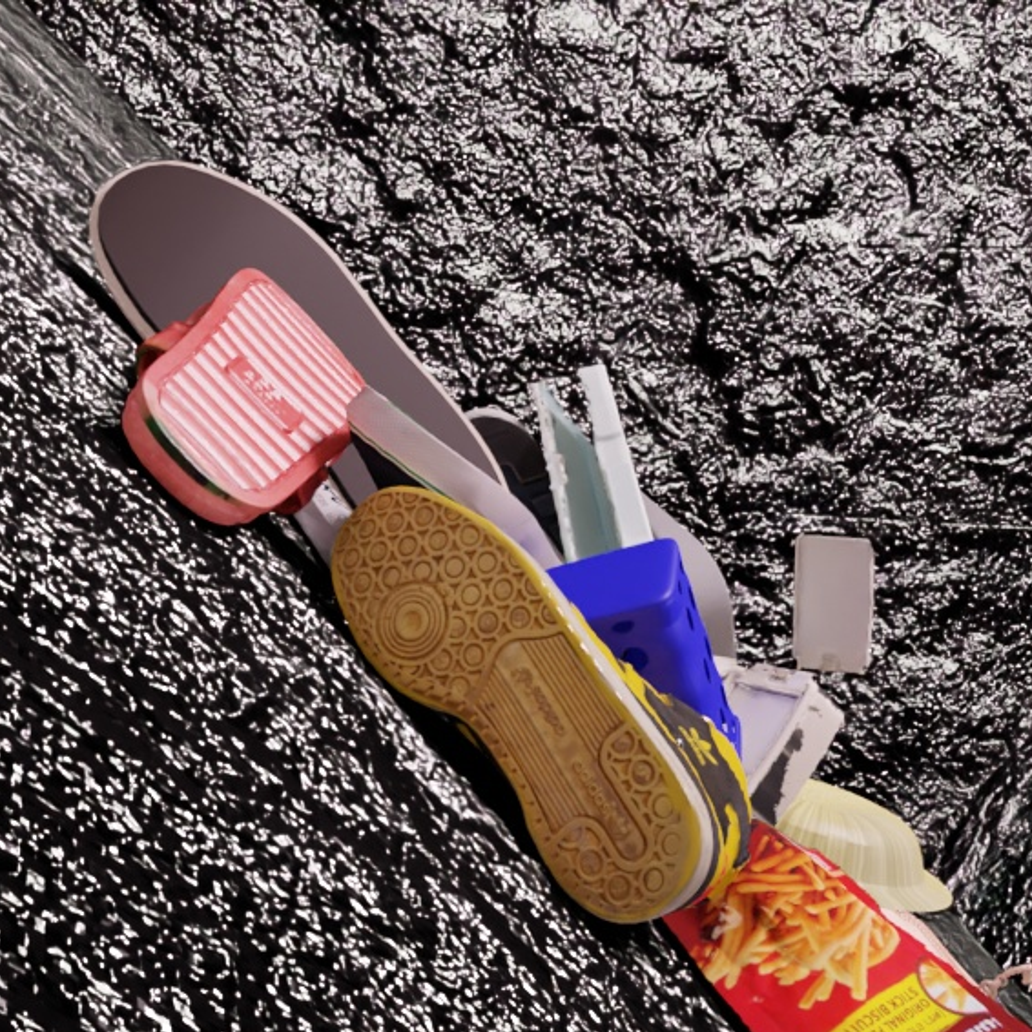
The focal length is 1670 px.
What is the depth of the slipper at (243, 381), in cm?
78.8
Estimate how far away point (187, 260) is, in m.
0.93
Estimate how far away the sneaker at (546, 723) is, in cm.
76.2
